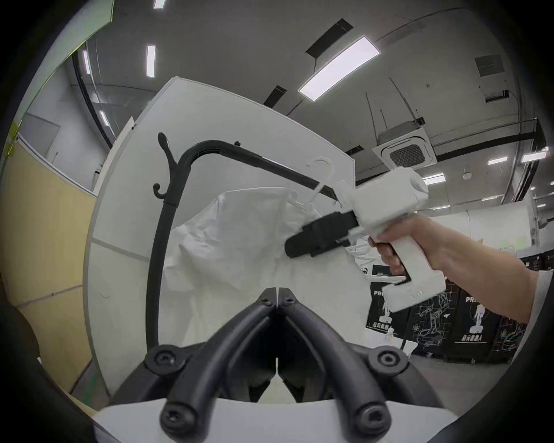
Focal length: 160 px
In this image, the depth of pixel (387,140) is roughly 216cm.
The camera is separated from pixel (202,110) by 56cm.
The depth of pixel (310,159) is 80cm.
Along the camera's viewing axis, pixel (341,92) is 303cm out.
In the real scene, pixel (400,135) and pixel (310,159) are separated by 239cm, point to point.
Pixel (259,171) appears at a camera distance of 65cm.
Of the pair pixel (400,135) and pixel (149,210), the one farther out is pixel (400,135).
